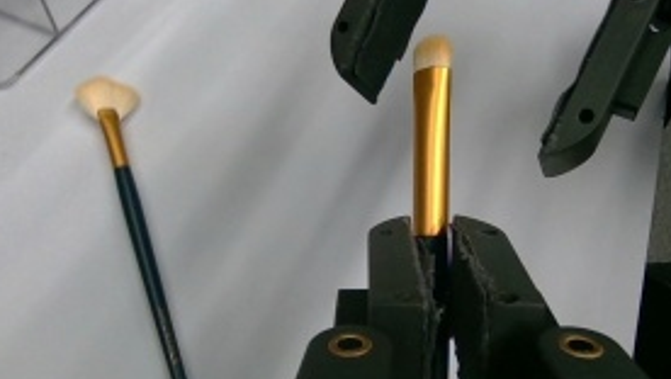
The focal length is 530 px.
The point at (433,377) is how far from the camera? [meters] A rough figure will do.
0.08 meters

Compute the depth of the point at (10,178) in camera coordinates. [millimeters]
249 millimeters

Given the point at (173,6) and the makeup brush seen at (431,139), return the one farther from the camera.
the point at (173,6)

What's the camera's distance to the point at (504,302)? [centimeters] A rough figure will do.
7 centimeters

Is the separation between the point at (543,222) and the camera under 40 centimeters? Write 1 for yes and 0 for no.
1

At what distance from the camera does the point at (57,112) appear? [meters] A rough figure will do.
0.27 meters

